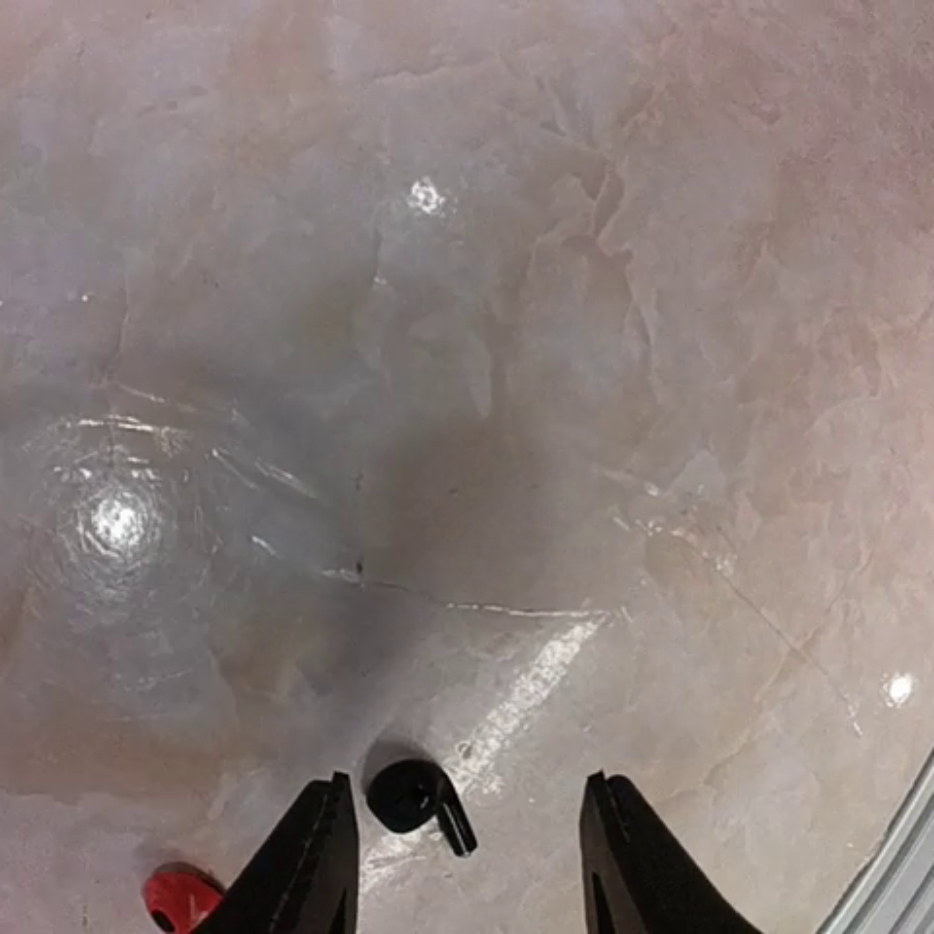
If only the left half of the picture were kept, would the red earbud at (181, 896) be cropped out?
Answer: no
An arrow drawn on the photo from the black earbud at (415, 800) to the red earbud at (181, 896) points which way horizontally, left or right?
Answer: left
